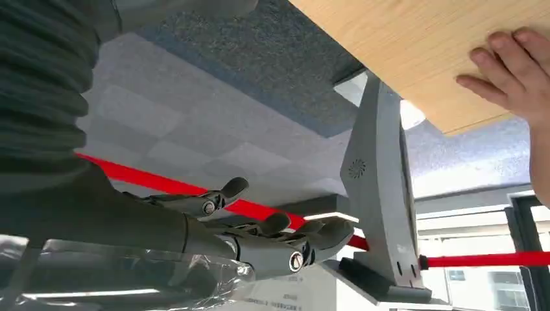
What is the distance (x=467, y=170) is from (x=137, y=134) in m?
2.738

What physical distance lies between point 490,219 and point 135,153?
3.750 m

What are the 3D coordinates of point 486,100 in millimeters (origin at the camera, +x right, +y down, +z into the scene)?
(303, -83, 399)

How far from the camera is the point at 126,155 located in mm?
2629

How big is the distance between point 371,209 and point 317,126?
891mm

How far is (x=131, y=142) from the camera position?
7.725 feet

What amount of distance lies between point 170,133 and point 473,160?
7.746 ft

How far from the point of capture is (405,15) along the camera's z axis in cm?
28.9

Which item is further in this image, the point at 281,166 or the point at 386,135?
the point at 281,166

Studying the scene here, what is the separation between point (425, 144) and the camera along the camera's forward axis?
6.549ft

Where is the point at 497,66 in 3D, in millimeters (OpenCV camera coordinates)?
(256, -106, 320)

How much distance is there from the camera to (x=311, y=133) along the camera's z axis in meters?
1.987

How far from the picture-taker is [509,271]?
2.795 m

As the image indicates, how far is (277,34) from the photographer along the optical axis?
1.231m

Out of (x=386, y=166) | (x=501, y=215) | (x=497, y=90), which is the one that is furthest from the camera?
(x=501, y=215)

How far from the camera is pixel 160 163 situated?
2754 mm

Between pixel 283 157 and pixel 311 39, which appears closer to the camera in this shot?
pixel 311 39
